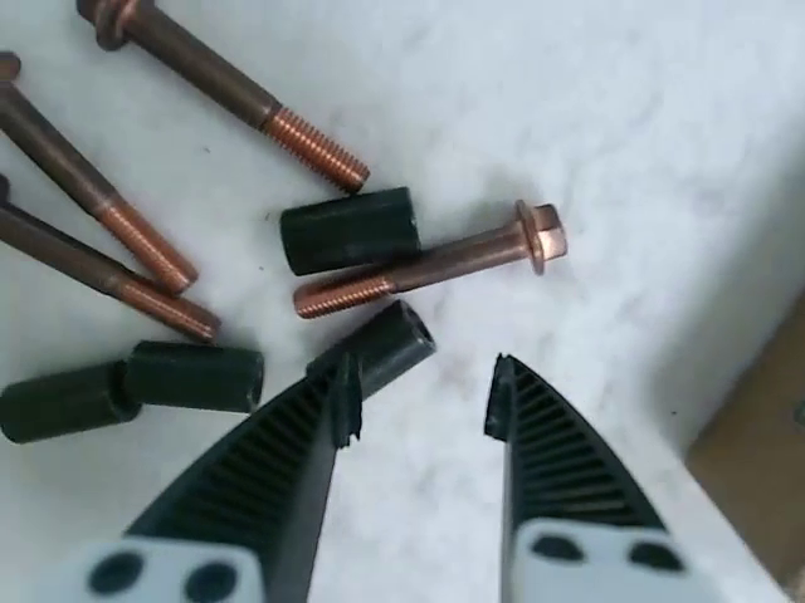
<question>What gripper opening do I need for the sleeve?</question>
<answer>0.6 inches.</answer>
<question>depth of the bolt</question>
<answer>5.5 inches.</answer>
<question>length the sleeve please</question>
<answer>1.3 inches.</answer>
